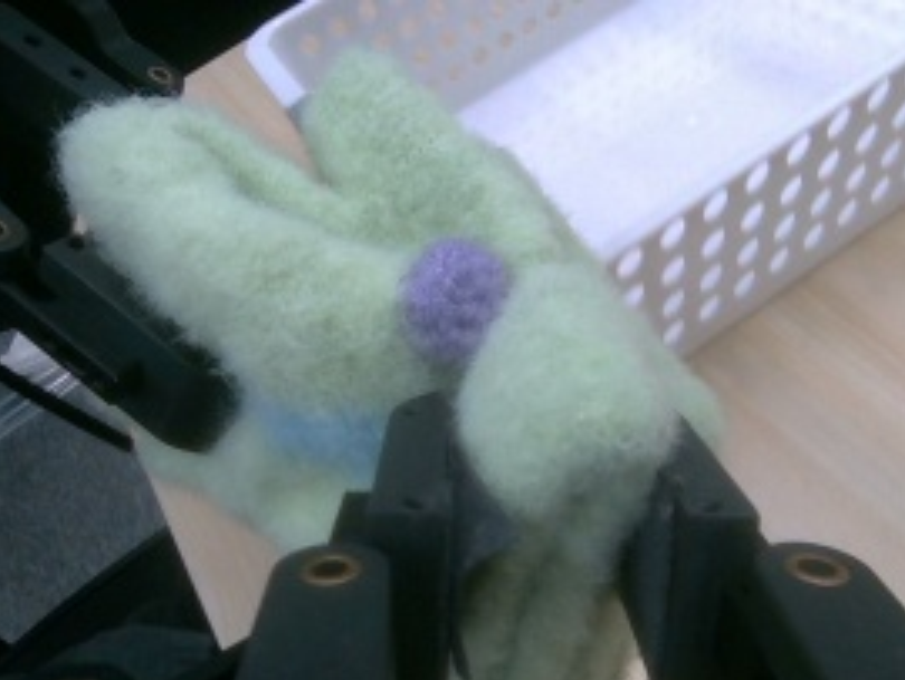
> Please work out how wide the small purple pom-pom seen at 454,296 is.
approx. 1.3 cm
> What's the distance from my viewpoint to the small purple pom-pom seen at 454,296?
approx. 9.3 cm
